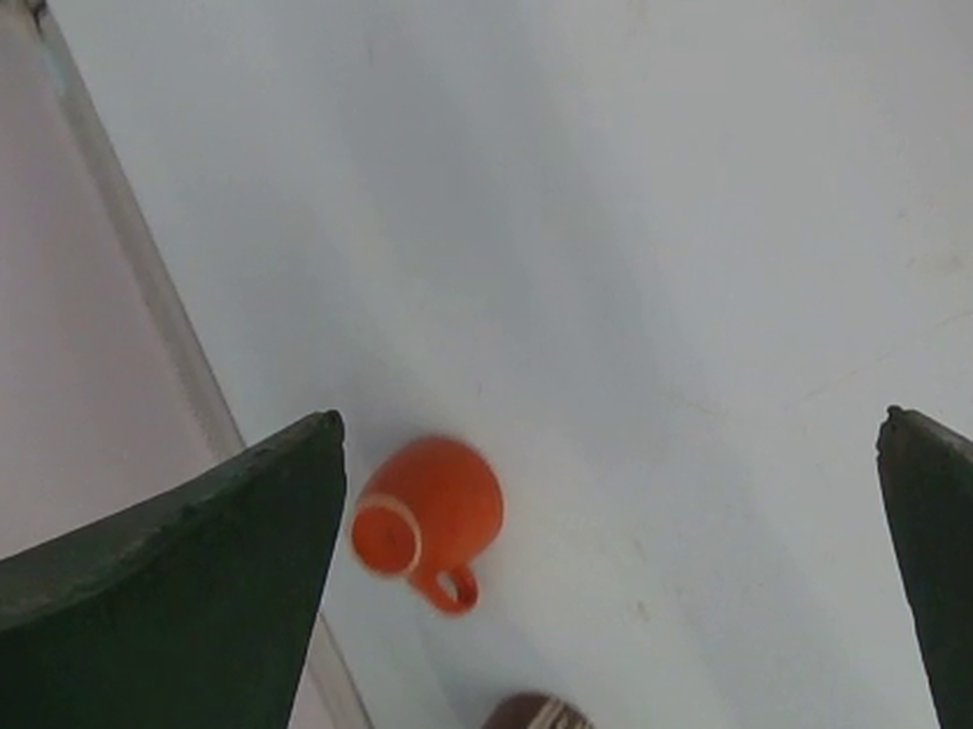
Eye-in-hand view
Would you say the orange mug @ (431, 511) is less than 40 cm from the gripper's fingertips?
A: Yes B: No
A
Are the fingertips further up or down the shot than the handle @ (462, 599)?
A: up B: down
A
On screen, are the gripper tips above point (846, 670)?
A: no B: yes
B
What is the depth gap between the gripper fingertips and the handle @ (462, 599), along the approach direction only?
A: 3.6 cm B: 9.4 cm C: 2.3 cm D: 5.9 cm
B
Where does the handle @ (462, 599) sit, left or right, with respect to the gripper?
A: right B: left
B
